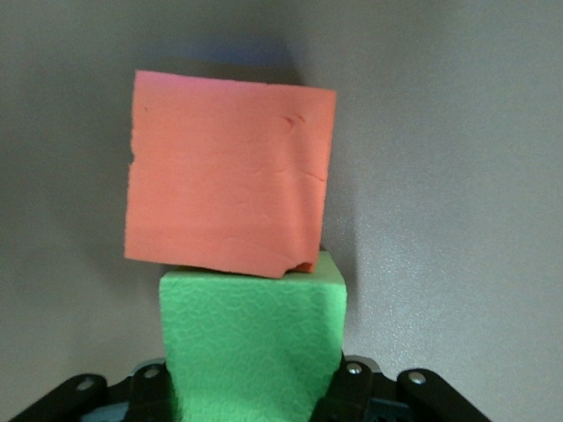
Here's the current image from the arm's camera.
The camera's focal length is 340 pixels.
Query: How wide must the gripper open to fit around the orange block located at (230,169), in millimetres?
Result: About 59 mm, judging by the image.
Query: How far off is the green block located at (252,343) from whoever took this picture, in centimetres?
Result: I'd estimate 10.5 cm.
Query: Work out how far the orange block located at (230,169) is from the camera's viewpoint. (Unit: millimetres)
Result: It's roughly 101 mm from the lens.
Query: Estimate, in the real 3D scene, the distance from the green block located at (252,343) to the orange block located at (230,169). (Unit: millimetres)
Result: My estimate is 54 mm.
